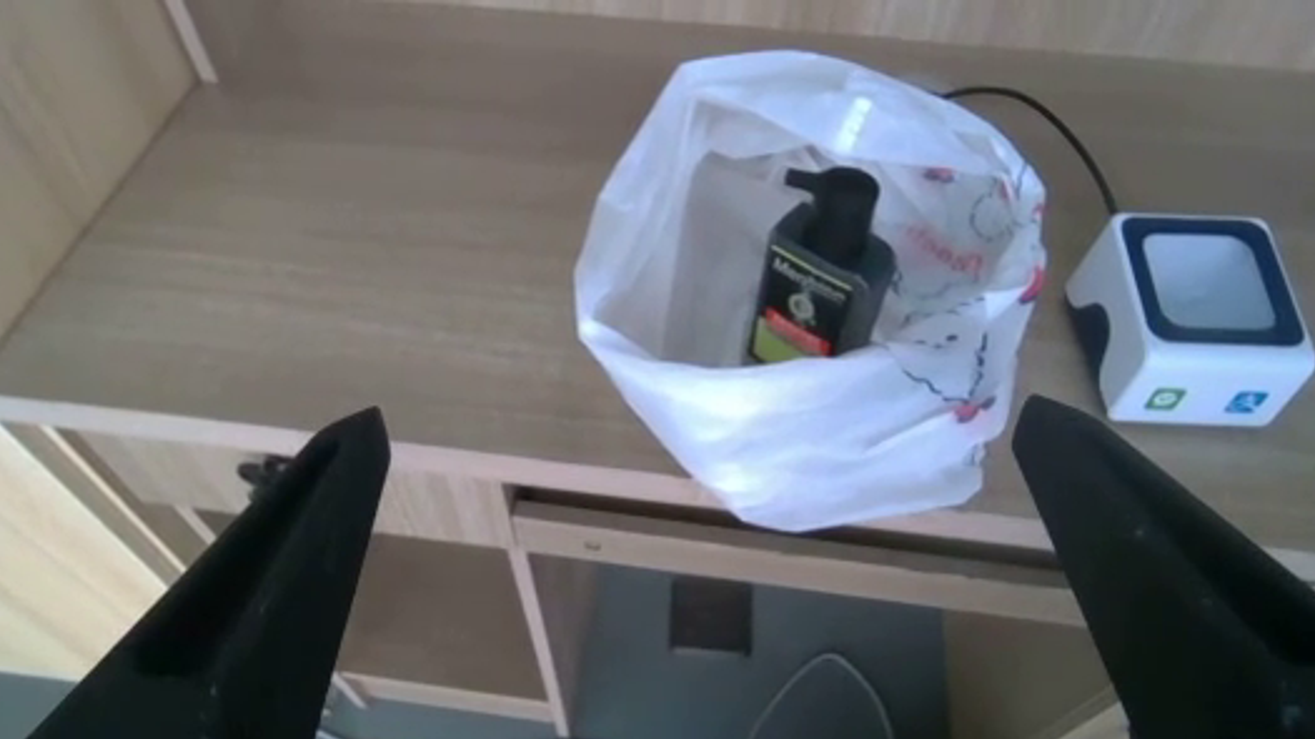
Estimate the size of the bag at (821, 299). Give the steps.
Real span ≈ 25.0 cm
Endpoints: (589, 226), (1016, 361)
Apparent span = √((1016 - 589)² + (361 - 226)²) = 448 px
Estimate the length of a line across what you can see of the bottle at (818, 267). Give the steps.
Real span ≈ 6.6 cm
Endpoints: (767, 258), (893, 281)
Apparent span = √((893 - 767)² + (281 - 258)²) = 128 px
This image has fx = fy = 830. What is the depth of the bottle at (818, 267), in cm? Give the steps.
Depth = focal length × real span / apparent span = 830 × 6.6 / 128 = 42.8 cm
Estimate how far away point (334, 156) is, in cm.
62.0
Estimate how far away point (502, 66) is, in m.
0.691
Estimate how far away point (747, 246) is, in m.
0.554
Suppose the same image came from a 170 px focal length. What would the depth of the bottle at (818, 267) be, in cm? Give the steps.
Depth = focal length × real span / apparent span = 170 × 6.6 / 128 = 8.8 cm
